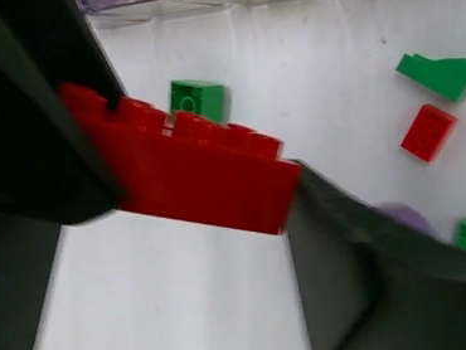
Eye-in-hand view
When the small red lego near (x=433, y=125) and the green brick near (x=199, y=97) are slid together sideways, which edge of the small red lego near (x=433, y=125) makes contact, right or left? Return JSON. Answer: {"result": "left"}
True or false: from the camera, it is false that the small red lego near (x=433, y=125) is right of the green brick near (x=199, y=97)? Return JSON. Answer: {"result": "false"}
